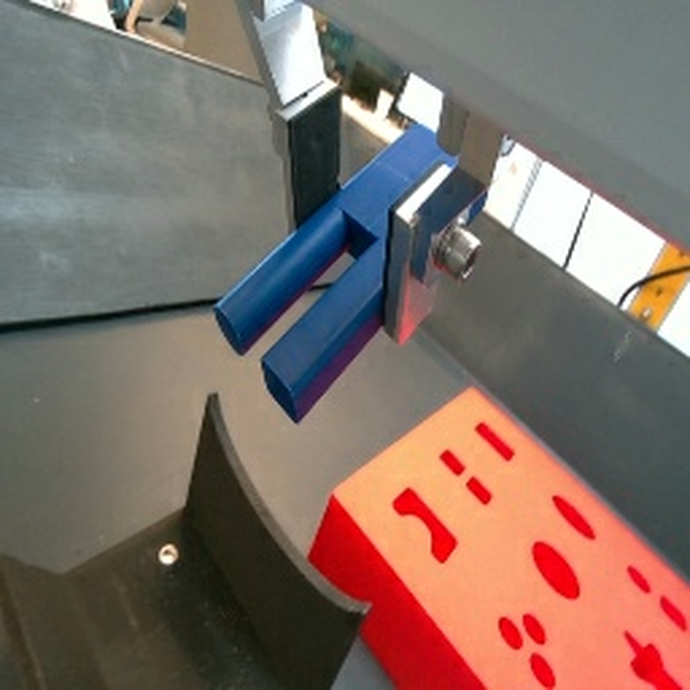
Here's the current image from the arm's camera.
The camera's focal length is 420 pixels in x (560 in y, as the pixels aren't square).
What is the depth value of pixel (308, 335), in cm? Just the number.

12.1

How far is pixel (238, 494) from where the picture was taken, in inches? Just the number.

8.9

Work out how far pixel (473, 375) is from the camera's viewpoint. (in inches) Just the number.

22.6

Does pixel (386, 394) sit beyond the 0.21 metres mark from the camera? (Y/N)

Y.

